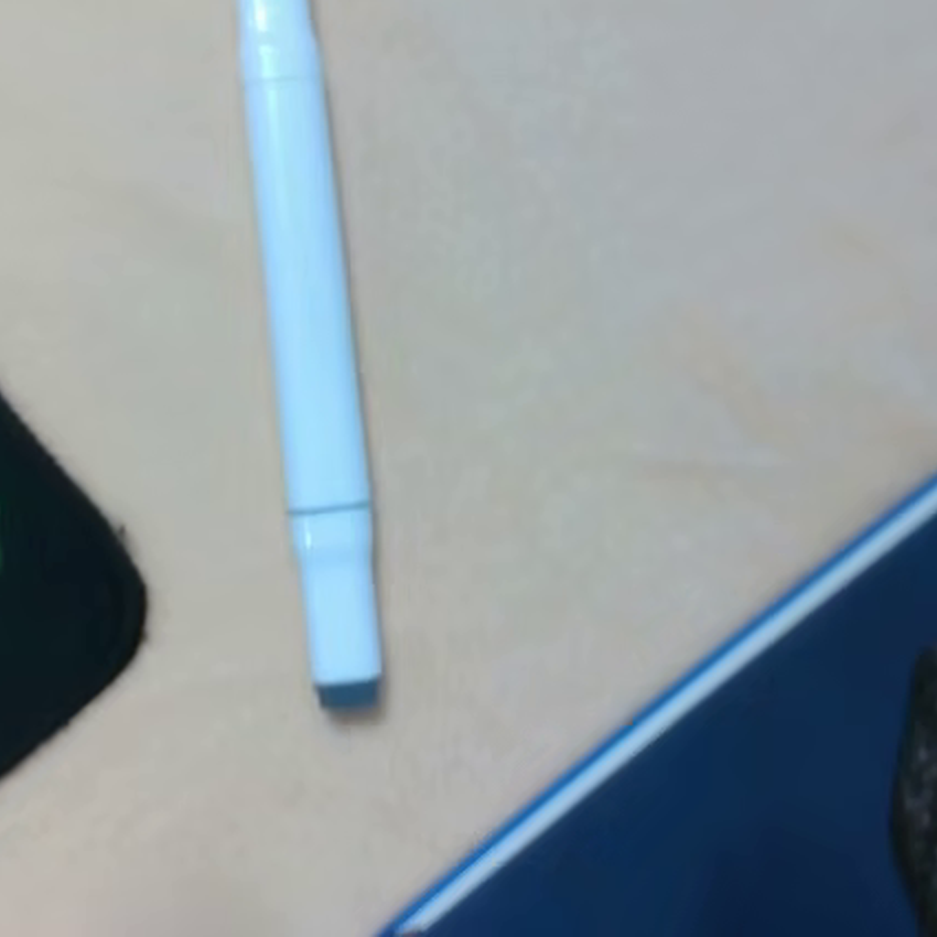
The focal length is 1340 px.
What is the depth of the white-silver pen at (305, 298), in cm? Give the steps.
Real size: about 1.5 cm
Opposite edges: (268, 303), (349, 294)
Apparent size = sqrt((349 - 268)^2 + (303 - 294)^2) = 81 px
Depth = focal length * real size / apparent size = 1340 * 1.5 / 81 = 24.8 cm
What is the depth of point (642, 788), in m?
0.24
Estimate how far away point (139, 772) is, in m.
0.25
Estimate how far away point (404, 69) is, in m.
0.25
